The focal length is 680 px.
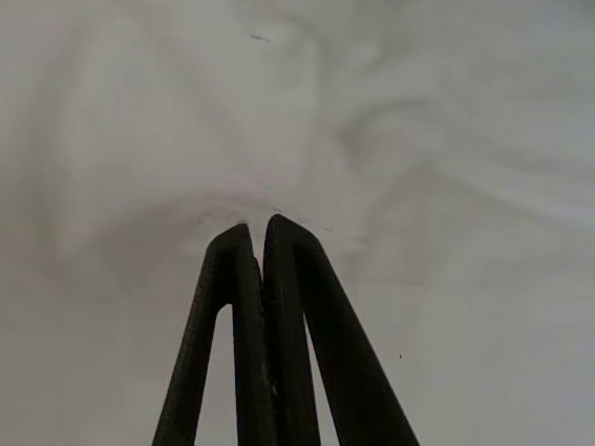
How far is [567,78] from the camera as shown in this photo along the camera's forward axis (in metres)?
0.301

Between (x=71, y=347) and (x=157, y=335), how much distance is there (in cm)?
3.0

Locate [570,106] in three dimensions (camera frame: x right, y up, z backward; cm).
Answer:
(10.7, 4.6, -29.7)

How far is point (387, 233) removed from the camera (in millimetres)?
259

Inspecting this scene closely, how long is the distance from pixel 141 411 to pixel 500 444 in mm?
128

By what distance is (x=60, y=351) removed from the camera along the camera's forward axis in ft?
0.723

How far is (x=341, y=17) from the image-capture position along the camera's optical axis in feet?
0.946

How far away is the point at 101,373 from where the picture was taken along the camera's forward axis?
8.75 inches

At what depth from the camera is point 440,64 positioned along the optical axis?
0.956ft

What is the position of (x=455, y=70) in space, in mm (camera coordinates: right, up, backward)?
(62, 61, -292)

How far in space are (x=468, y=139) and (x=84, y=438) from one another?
184 millimetres

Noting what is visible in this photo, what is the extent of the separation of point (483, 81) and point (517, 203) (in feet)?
0.172

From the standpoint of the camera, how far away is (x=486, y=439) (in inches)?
9.82

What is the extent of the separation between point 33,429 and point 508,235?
18.7 cm

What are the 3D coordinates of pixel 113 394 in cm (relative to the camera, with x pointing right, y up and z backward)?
(-6.3, -5.8, -22.2)

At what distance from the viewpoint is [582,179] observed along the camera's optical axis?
0.288 metres

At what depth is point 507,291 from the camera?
265 mm
